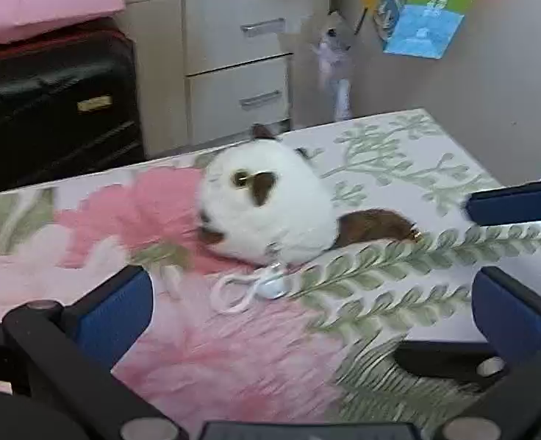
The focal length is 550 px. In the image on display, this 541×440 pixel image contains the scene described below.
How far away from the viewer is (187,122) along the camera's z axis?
1.192 m

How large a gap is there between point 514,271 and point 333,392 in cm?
16.0

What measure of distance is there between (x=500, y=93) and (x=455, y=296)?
533mm

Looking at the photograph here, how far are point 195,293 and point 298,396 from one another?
0.090 meters

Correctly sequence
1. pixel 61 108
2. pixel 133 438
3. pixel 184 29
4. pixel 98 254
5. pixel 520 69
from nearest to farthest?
pixel 133 438 < pixel 98 254 < pixel 520 69 < pixel 61 108 < pixel 184 29

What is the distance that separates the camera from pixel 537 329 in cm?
10.0

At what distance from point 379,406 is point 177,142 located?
39.54 inches

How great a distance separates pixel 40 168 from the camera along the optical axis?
0.814 metres

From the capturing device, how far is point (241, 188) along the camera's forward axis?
30.6cm

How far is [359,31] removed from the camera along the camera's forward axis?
42.83 inches

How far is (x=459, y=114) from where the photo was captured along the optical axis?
33.75 inches

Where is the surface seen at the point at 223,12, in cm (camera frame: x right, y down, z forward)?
(-9.9, -41.3, 104.4)

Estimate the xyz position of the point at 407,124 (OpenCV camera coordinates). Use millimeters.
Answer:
(121, -83, 472)

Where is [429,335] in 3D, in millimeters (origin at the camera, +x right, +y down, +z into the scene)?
(93, 70, 314)

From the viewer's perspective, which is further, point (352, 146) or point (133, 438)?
point (352, 146)

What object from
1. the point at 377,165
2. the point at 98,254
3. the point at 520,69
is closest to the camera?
the point at 98,254

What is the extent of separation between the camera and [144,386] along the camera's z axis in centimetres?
28.1

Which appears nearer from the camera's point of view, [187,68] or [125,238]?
[125,238]

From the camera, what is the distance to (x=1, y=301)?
1.014 feet

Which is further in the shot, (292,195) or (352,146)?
(352,146)

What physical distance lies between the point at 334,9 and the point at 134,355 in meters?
1.030

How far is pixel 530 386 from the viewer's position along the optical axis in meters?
0.071

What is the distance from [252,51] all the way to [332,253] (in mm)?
879
